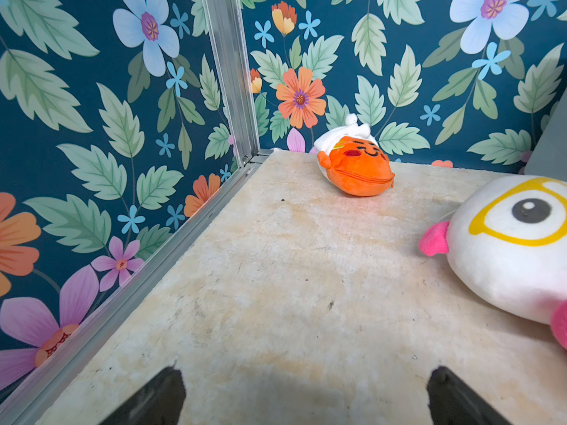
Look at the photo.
For the fingertips to be even with the doll located at (551, 255), the arm must advance 7.3 cm.
The doll located at (551, 255) lies to the gripper's right.
In this image, the orange pouch located at (356, 173) sits on the gripper's right.
The axial distance from the jaws to the orange pouch located at (356, 173) is 24.2 cm.
